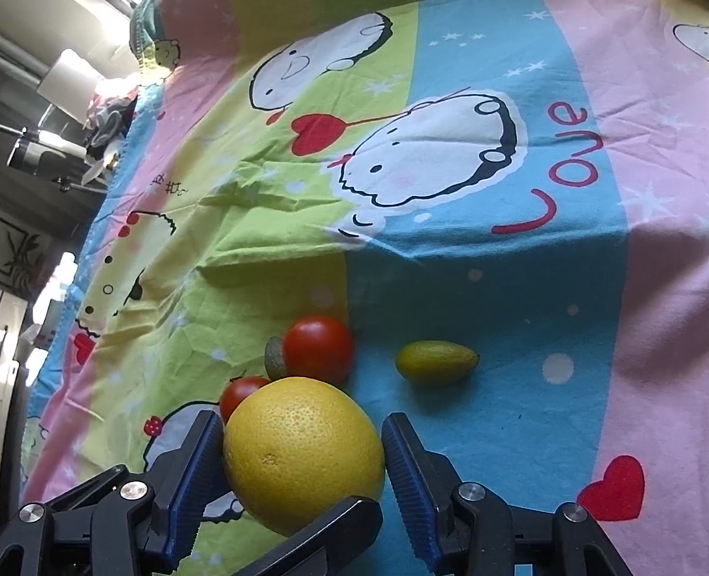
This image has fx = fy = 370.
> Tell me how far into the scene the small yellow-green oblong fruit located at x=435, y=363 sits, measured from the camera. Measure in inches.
The small yellow-green oblong fruit located at x=435, y=363 is at a depth of 5.5 inches.
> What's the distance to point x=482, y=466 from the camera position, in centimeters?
From the lens, point x=482, y=466 is about 12.5 centimeters away.
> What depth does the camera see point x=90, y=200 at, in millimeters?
From the viewpoint of this photo, point x=90, y=200 is 1524 millimeters away.
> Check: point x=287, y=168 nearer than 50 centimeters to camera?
yes
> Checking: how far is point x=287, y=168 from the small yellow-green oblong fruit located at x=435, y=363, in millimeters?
The Euclidean distance from point x=287, y=168 to the small yellow-green oblong fruit located at x=435, y=363 measures 164 millimeters.
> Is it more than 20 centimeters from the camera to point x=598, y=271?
no
